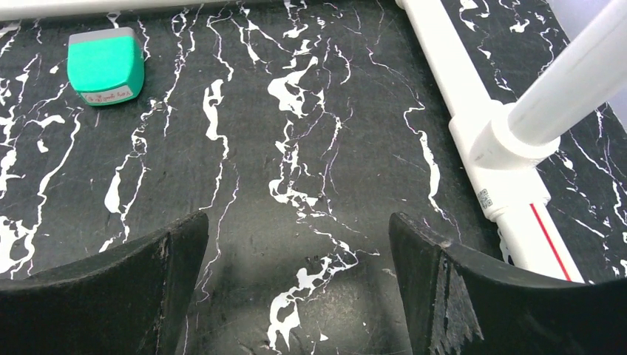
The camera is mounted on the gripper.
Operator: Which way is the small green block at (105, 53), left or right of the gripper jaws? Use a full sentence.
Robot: The small green block at (105, 53) is positioned to the gripper's left.
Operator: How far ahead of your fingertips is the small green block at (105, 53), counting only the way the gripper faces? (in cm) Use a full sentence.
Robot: The gripper's remaining advance to be level with the small green block at (105, 53) is 12.2 cm.
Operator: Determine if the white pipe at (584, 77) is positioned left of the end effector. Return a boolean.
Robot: False
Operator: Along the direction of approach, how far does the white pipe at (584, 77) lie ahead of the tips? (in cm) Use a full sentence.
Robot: The remaining forward travel before the fingers are even with the white pipe at (584, 77) is 2.4 cm.
